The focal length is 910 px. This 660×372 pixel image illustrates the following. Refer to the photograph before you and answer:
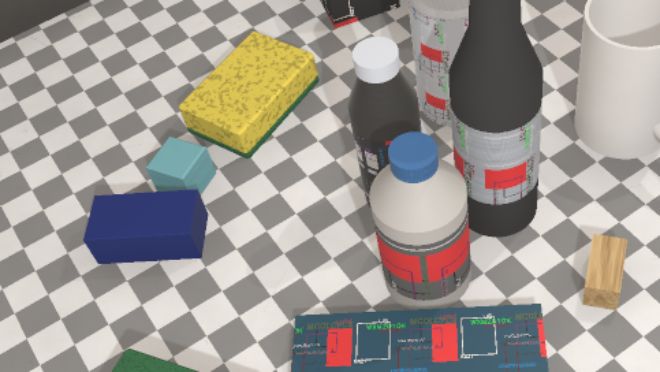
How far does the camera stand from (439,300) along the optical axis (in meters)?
0.618

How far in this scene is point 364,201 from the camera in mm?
698

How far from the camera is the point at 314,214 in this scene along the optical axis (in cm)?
69.8

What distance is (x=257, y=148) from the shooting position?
0.746 metres

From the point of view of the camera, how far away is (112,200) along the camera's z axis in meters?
0.693

